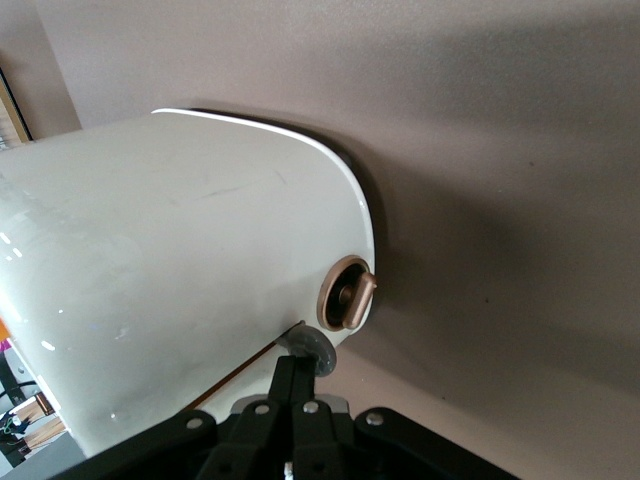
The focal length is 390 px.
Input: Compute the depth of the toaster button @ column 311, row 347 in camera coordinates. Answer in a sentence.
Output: Seen from the camera, the toaster button @ column 311, row 347 lies at a depth of 15.6 cm.
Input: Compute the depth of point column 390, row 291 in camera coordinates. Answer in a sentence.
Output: Seen from the camera, point column 390, row 291 lies at a depth of 23.1 cm.
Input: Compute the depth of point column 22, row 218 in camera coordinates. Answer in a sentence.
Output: Seen from the camera, point column 22, row 218 lies at a depth of 12.8 cm.
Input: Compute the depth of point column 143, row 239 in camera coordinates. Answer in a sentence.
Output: Seen from the camera, point column 143, row 239 lies at a depth of 13.2 cm.
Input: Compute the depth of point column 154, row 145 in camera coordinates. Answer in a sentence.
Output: Seen from the camera, point column 154, row 145 lies at a depth of 18.8 cm.
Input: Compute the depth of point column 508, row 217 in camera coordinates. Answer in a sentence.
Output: Seen from the camera, point column 508, row 217 lies at a depth of 16.6 cm.
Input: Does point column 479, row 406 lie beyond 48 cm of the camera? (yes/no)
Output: no
